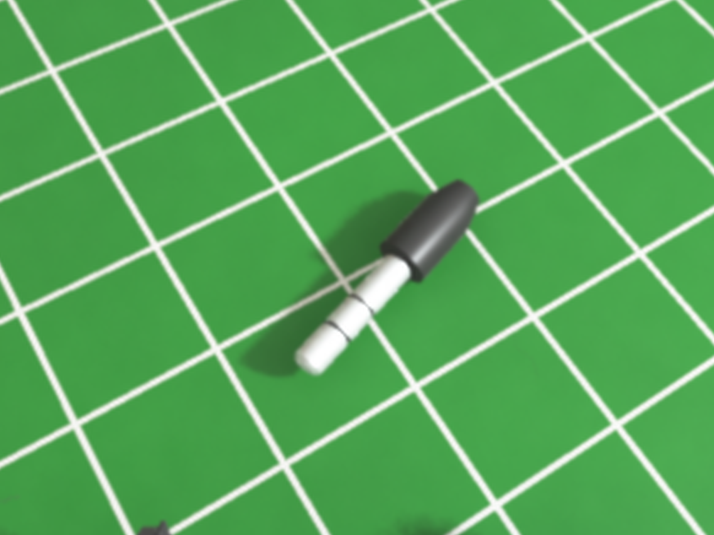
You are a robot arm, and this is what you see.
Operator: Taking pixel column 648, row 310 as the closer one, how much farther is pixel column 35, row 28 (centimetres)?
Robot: approximately 6.1 cm
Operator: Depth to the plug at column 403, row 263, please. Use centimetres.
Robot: approximately 16.9 cm
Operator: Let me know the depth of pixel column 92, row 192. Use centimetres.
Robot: approximately 19.8 cm
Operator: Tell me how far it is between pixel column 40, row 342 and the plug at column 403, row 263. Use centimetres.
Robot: approximately 7.5 cm
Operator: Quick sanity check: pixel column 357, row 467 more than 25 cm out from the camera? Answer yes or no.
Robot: no
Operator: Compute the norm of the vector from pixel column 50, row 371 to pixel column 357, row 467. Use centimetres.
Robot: approximately 6.5 cm
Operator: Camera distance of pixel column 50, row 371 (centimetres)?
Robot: approximately 17.6 cm
